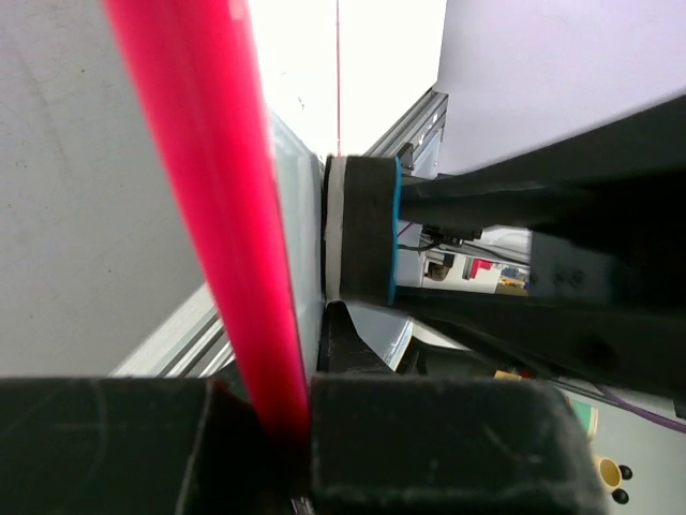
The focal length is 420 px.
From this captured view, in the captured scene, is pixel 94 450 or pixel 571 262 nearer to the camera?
pixel 94 450

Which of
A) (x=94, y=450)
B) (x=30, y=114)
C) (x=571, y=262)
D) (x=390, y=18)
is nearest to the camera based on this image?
(x=94, y=450)

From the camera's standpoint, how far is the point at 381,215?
104 millimetres

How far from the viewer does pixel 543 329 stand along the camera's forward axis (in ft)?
0.348

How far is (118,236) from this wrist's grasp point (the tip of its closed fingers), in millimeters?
133

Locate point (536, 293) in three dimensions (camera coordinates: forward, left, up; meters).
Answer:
(0.156, -0.075, -0.012)

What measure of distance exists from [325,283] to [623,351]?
72 millimetres

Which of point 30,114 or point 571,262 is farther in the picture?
point 30,114

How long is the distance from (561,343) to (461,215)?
0.149 ft

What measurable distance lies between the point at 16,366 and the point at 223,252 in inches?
8.01

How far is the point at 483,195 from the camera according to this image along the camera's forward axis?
11.7cm

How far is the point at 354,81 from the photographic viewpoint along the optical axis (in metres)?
0.417

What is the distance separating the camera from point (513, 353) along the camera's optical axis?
124mm

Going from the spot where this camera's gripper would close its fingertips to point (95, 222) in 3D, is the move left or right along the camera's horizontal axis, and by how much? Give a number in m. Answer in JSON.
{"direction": "left", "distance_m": 0.112}

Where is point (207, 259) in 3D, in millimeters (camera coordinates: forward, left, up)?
(46, 14, 0)

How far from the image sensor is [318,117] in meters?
0.375

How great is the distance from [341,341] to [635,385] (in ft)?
0.220

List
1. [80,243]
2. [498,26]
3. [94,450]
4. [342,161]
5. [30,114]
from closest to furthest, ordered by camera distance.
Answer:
1. [94,450]
2. [342,161]
3. [30,114]
4. [80,243]
5. [498,26]

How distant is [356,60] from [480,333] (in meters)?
0.365

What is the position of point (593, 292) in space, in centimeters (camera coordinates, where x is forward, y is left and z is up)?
(13.2, -8.2, -1.0)

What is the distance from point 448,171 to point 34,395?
88.6 cm

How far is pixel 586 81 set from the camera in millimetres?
649

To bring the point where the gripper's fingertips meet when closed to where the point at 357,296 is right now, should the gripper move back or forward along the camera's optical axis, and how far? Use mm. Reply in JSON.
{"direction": "back", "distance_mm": 42}

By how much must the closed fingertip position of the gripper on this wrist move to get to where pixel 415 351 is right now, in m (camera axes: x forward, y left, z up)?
(1.611, -0.342, -0.358)

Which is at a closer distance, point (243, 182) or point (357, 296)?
point (243, 182)

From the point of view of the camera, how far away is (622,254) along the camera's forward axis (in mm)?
123

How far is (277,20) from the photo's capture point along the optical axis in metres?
0.284
